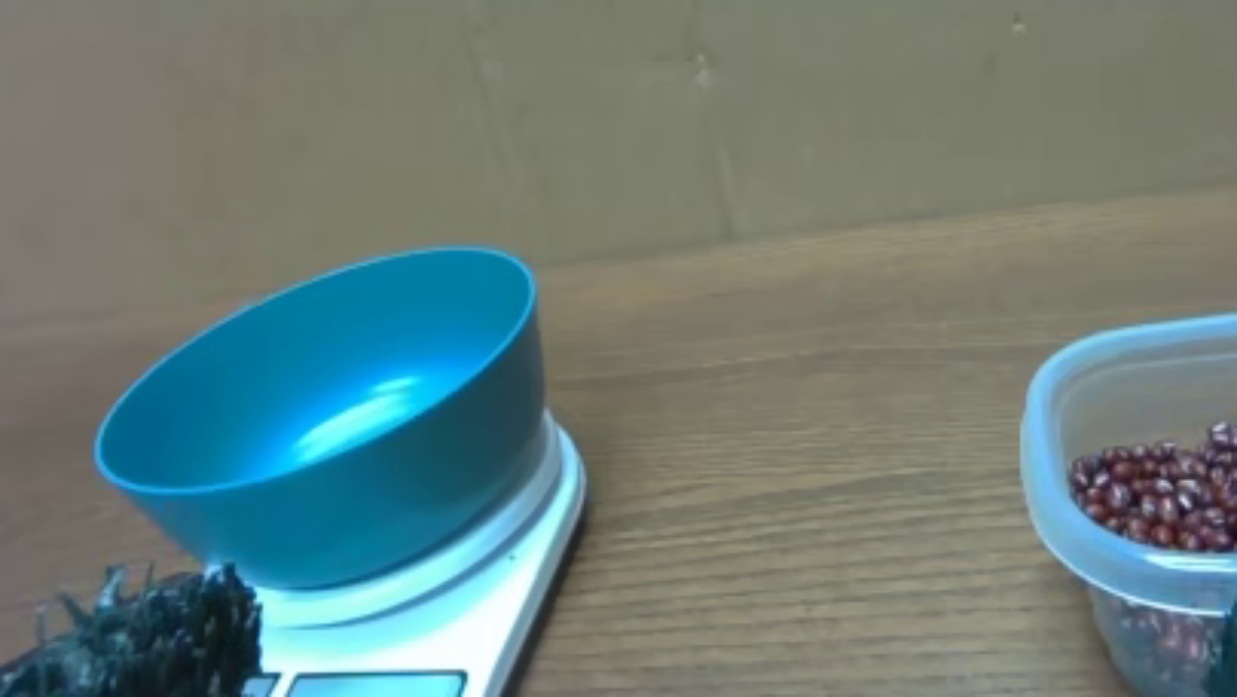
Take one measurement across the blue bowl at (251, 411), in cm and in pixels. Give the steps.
Physical size ≈ 13.8 cm
Opposite edges: (153, 522), (535, 331)
Apparent size = √((535 − 153)² + (522 − 331)²) = 427 px
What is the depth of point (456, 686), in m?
0.322
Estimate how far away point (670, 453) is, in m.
0.452
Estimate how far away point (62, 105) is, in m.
0.722
